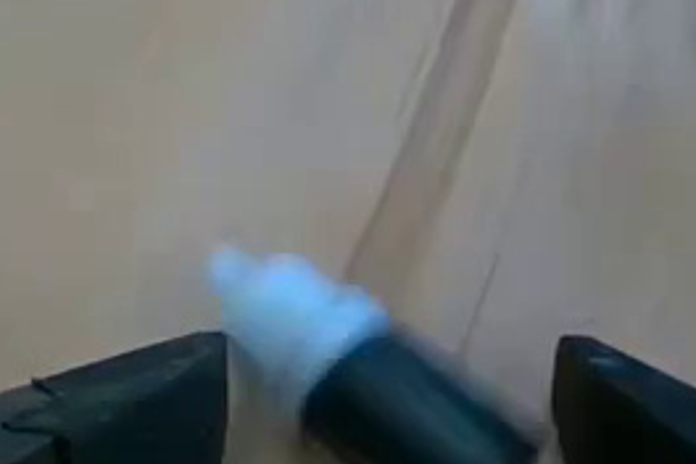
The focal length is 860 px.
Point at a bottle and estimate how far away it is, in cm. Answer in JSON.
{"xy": [373, 394], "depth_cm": 10.3}
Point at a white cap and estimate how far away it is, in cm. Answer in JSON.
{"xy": [296, 317], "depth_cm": 11.3}
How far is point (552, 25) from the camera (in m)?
0.154
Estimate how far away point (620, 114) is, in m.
0.141
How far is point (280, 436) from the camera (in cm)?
11.4
